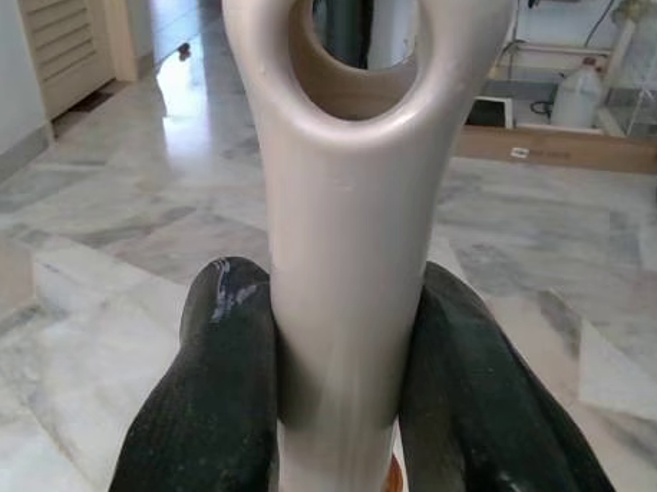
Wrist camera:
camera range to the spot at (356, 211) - 6.6 cm
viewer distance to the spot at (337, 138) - 6.2 cm
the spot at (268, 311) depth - 8.0 cm
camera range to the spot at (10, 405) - 99.8 cm
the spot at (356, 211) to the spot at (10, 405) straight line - 112.7 cm
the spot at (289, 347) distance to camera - 8.1 cm
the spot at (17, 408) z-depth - 99.6 cm
